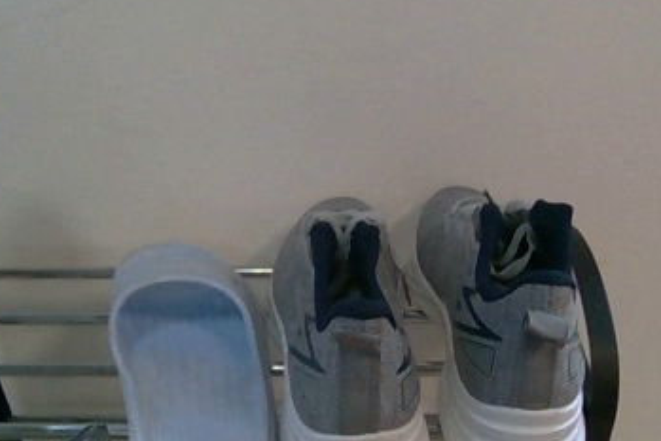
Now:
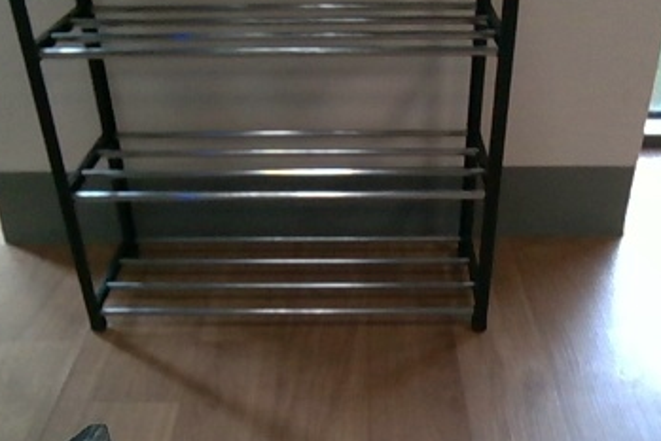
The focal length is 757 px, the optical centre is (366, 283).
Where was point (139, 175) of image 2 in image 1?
hidden
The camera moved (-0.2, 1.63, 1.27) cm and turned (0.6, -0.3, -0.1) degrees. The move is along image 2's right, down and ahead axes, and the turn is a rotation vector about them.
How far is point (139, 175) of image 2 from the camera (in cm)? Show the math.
Match in image 1: hidden, so can't triangulate
Estimated depth ≈ 114.7 cm
